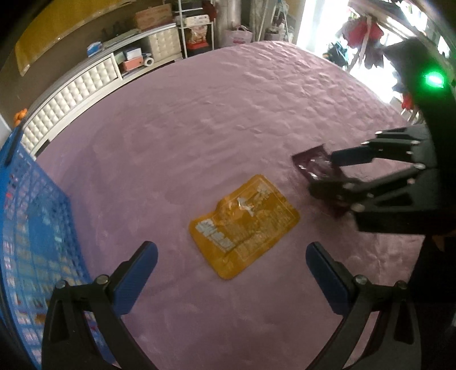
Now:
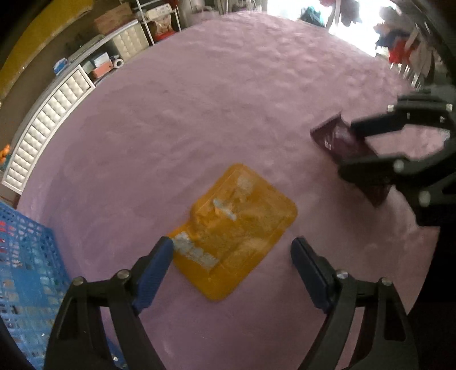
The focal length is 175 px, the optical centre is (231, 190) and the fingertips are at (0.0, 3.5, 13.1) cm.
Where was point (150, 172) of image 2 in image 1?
[184, 167]
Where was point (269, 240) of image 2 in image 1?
[275, 236]
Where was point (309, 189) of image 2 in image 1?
[311, 204]
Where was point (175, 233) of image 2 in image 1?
[202, 219]
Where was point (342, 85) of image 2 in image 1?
[351, 126]
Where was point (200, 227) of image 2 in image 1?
[224, 217]
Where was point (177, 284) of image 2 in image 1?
[195, 260]
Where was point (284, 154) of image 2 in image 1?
[295, 174]
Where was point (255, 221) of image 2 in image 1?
[267, 220]
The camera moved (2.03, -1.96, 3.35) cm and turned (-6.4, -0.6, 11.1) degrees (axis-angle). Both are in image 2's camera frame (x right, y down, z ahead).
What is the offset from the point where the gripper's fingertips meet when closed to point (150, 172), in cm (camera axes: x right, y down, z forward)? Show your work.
In image 1: (184, 167)
Lens distortion: too large to triangulate
Depth: about 14.4 cm
Right of the camera: about -7.2 cm
Down from the camera: about -1.6 cm
From the fingertips = (right, down, depth) - fingertips = (-7.2, -1.6, 14.4) - (0.0, 3.5, 13.1) = (-7.2, -5.1, 1.3) cm
Between the fingers? no
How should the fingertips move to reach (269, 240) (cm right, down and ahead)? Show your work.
In image 1: (275, 236)
Lens distortion: small
Corrected for the turn = (275, 236) rotated by (6.4, 0.6, -11.1) degrees = (282, 207)
Parallax in y = 207 - 240 = -33 px
Pixels from centre = 207 - 190 = 17 px
Depth = (focal length * move down - pixels from centre * move ahead) / parallax = (175 * (-1.96) - 17 * 3.35) / (-33) = (-343 - 56.95) / (-33) = -399.95 / (-33) = 12.1 cm
Right of the camera: about 2.8 cm
Down from the camera: about 3.6 cm
From the fingertips = (right, down, depth) - fingertips = (2.8, 3.6, 12.1) - (0.0, 3.5, 13.1) = (2.8, 0.1, -1.0) cm
Between the fingers? maybe
